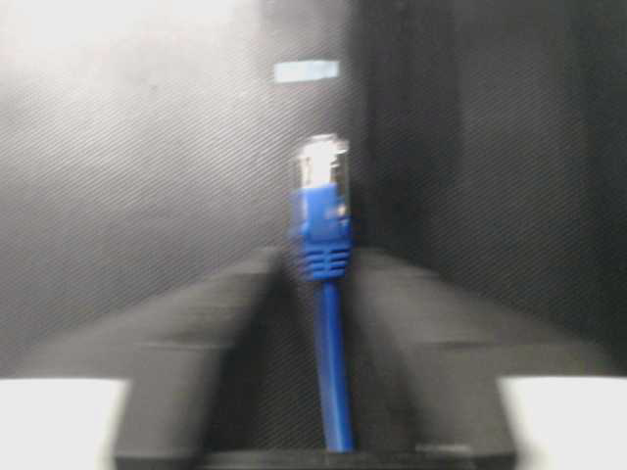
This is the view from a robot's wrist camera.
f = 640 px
Input: Checking: how far is the spot at pixel (x=29, y=355) from my camera right now?
[a] 16.9cm [b] 33.6cm
Output: [a] 16.9cm
Input: From the camera, how far is the spot at pixel (x=477, y=82)?
[a] 2.3cm [b] 4.5cm [c] 8.9cm [d] 17.6cm
Output: [d] 17.6cm
Input: Estimate depth: the spot at pixel (x=505, y=42).
[a] 31.6cm [b] 17.7cm
Output: [b] 17.7cm
